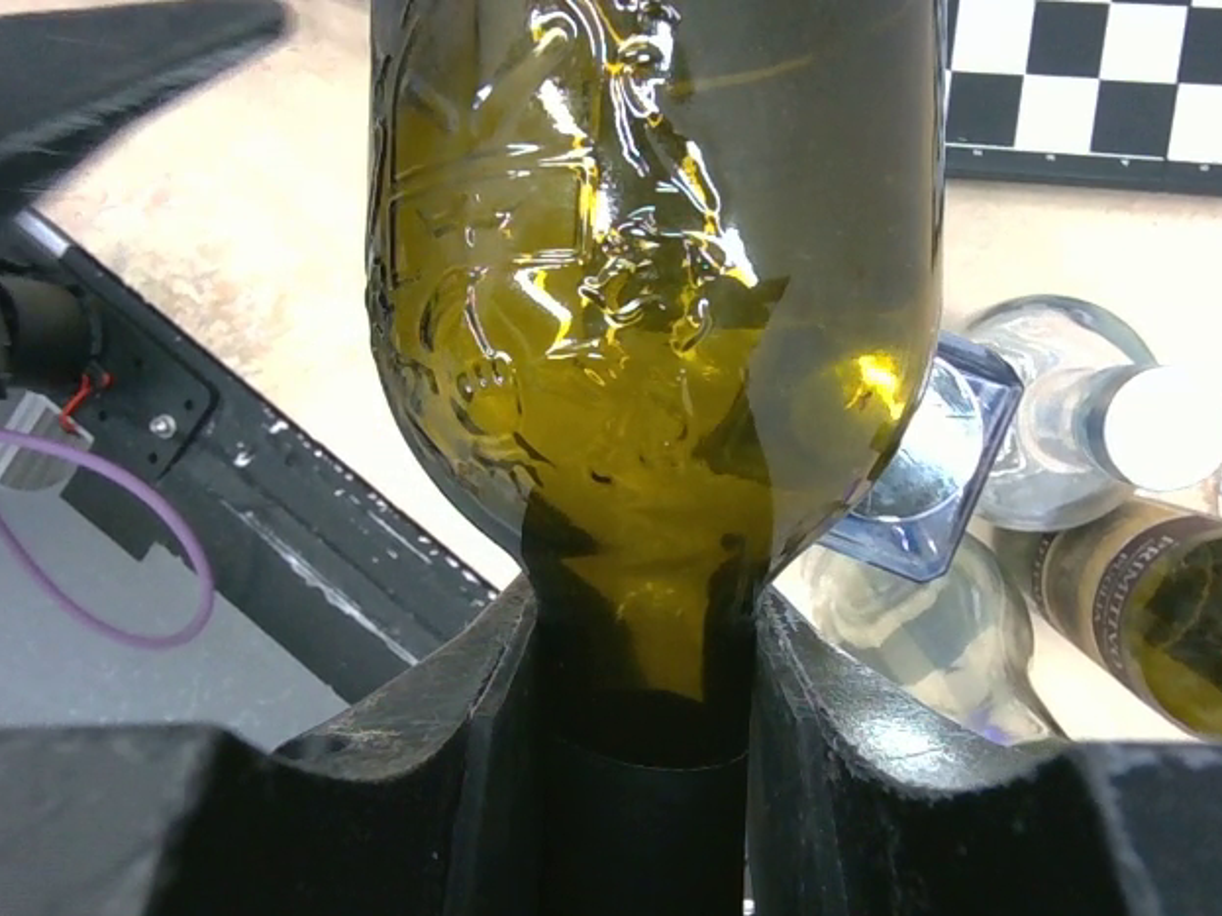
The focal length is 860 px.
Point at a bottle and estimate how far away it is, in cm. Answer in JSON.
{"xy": [1120, 430], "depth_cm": 22.1}
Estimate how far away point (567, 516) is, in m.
0.10
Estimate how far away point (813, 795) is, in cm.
7.4
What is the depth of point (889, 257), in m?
0.10
